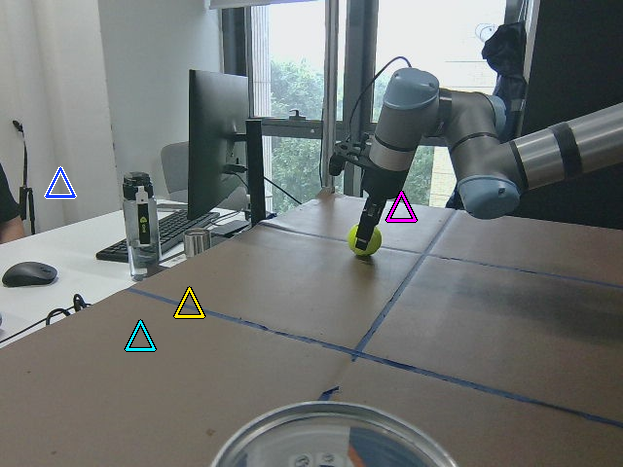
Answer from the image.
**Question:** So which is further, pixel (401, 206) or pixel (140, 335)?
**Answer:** Pixel (401, 206)

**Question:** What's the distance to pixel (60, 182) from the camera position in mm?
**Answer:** 2372 millimetres

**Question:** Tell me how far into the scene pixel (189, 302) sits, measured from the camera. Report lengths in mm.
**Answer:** 701 millimetres

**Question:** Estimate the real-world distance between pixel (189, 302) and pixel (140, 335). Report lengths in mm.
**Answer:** 106 millimetres

